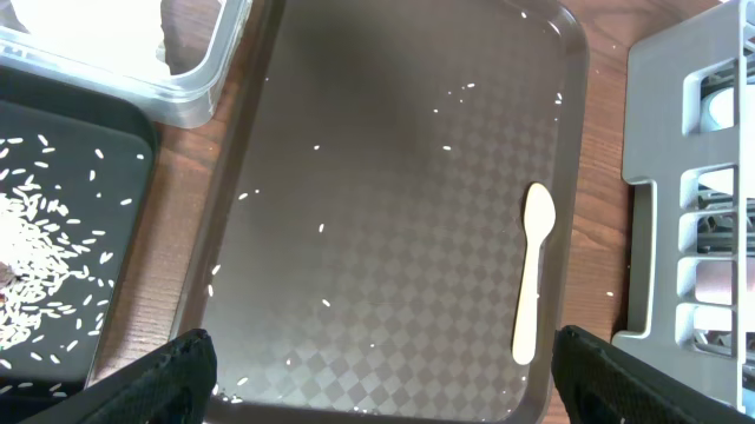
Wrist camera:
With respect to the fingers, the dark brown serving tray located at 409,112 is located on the right.
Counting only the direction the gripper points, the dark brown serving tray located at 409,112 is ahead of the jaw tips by 0.25 metres.
